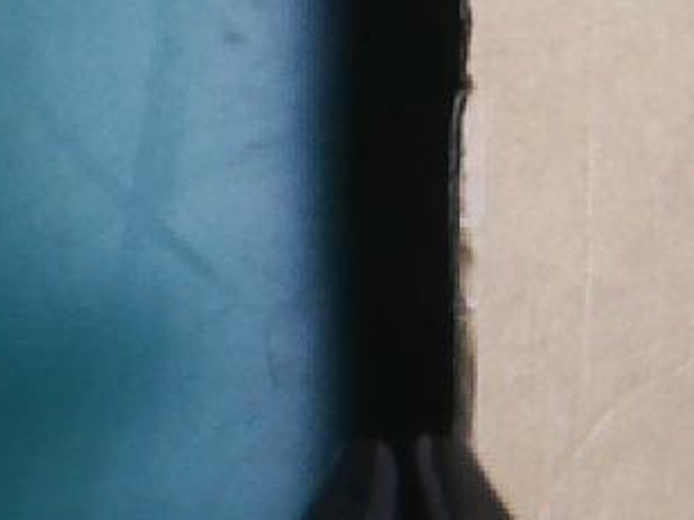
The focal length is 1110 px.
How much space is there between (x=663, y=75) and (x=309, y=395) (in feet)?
0.325

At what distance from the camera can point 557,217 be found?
22.3 cm

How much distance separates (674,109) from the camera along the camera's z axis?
9.08 inches

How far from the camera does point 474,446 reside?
21.9 centimetres

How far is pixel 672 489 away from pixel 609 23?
0.326ft

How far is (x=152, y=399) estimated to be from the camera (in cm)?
19.8

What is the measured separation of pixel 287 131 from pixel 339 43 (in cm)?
1.9

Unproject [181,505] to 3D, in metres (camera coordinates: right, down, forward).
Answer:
(-0.029, 0.044, 0.201)

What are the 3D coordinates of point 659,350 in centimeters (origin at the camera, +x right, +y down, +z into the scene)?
(6.6, 1.9, 23.3)

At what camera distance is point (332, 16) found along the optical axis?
20.3 cm

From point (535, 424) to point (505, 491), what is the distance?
0.048 feet

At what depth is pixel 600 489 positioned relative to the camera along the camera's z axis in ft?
0.756

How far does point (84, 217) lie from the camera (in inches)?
7.53

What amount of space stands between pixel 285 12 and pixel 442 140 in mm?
38

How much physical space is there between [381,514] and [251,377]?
106mm

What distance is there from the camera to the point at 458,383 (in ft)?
0.712

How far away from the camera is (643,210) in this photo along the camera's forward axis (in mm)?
230

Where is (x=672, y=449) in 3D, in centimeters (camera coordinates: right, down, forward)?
(6.9, 4.0, 23.6)
